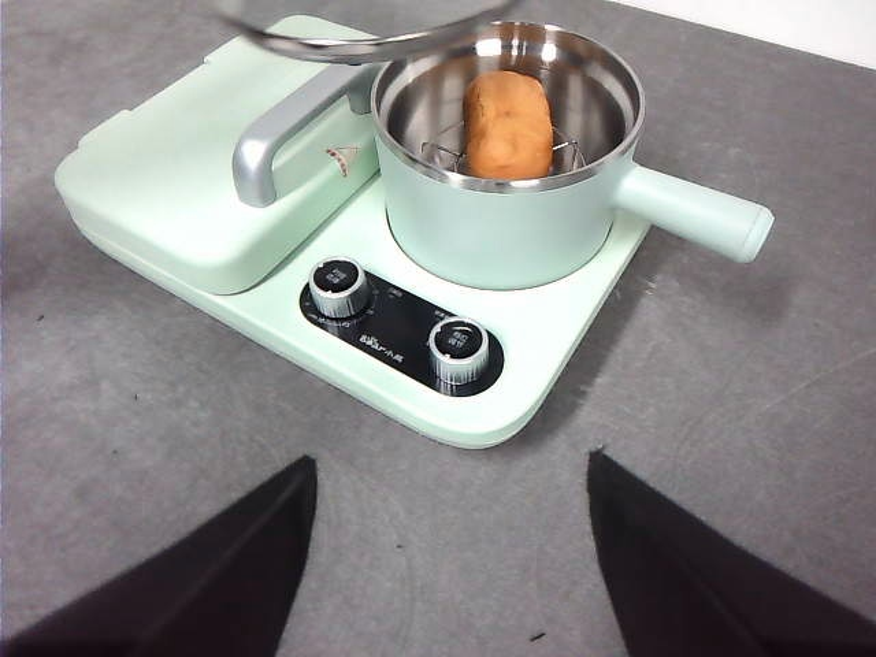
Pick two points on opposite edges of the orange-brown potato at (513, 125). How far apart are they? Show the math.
Real size ~ 5.2 cm
Opposite edges: (464, 125), (552, 125)
Size in the image = 552 - 464 = 88 px
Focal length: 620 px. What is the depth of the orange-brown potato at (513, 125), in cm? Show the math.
Distance = focal length * real size / size in the image = 620 * 5.2 / 88 = 36.6 cm
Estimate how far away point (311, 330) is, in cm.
36.4
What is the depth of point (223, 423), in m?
0.390
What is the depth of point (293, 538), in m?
0.107
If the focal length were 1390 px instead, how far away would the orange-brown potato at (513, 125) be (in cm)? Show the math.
Distance = focal length * real size / size in the image = 1390 * 5.2 / 88 = 82.1 cm
